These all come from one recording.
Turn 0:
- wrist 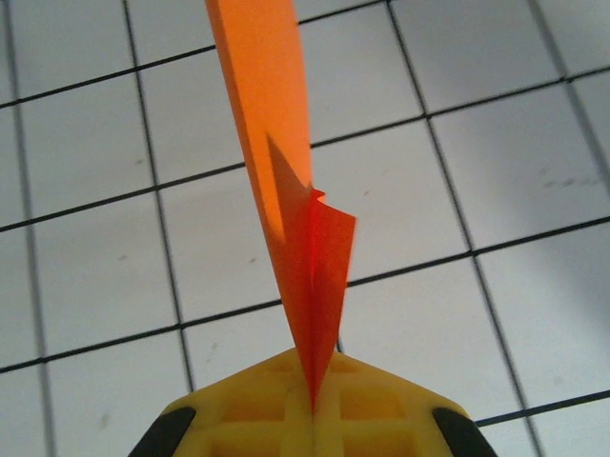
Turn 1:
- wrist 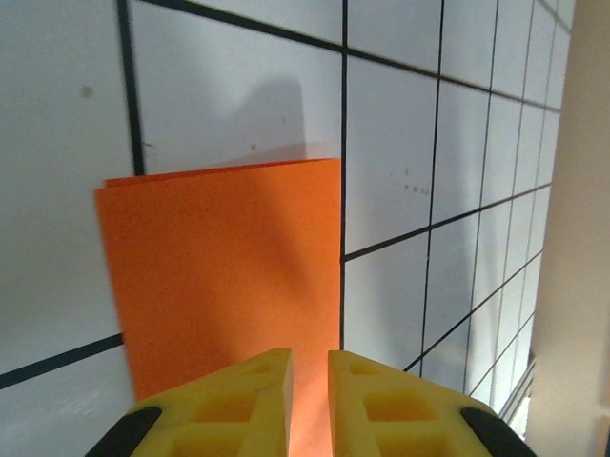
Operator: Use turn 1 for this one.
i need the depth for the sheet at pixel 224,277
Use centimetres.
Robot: 13.3
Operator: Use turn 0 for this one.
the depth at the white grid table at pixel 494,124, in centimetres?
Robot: 25.9
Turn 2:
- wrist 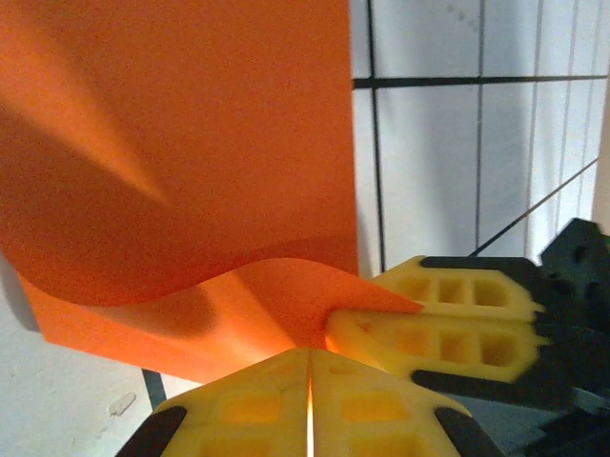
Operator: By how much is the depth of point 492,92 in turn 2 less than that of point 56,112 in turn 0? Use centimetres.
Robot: 7.3
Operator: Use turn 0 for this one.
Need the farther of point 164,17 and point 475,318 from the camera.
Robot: point 164,17
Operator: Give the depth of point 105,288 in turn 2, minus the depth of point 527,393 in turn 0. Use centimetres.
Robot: -14.5
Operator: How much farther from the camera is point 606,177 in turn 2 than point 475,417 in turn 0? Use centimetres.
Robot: 30.0
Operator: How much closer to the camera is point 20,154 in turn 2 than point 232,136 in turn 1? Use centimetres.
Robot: 6.5
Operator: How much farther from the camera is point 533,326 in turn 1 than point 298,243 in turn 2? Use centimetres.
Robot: 52.0
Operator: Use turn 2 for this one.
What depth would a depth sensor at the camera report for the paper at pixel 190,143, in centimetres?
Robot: 9.2
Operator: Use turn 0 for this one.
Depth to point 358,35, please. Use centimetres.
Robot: 28.0
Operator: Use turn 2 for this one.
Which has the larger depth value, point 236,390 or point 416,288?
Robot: point 416,288
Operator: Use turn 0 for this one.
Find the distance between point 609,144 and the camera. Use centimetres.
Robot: 25.0
